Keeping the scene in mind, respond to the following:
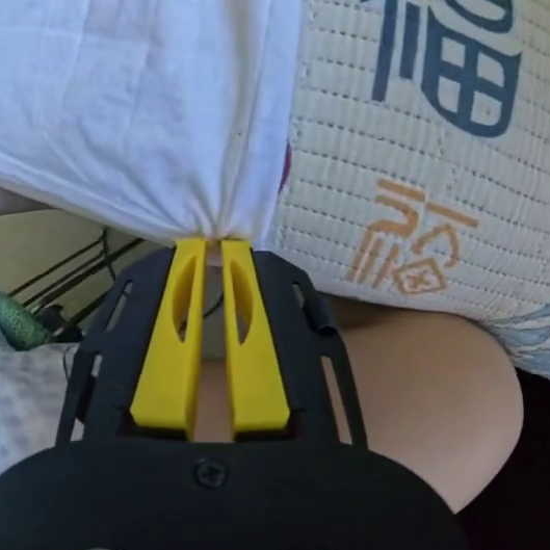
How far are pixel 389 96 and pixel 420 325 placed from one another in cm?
13.8

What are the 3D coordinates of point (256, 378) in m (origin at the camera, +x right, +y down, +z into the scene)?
(-0.004, 0.025, 0.070)

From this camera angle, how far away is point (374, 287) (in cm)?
18.1

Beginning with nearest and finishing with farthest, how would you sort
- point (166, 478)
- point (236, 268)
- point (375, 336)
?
1. point (166, 478)
2. point (236, 268)
3. point (375, 336)

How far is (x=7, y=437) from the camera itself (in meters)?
0.17

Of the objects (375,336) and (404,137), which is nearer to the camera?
(404,137)

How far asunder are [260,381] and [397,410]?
4.69 inches

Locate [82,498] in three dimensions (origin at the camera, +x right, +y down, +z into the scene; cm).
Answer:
(-3.2, 4.2, 3.6)

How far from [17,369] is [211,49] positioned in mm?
321

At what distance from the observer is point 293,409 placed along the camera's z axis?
6.6 centimetres

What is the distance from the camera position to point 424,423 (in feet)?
0.47

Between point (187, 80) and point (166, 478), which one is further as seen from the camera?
point (187, 80)

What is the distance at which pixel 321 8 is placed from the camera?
10.1 cm

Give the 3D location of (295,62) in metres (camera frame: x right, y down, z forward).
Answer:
(0.014, -0.098, 0.116)

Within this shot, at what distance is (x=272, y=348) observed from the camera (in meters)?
0.08

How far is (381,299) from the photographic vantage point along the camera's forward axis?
19.0 cm

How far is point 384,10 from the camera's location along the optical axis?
9.7 cm

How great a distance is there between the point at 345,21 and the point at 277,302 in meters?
0.13

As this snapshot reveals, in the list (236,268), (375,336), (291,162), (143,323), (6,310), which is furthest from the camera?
(6,310)

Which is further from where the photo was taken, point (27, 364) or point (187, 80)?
point (27, 364)

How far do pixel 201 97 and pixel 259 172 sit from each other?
0.160ft

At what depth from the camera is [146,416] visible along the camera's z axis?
5.8 cm

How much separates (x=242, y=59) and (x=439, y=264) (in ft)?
0.49
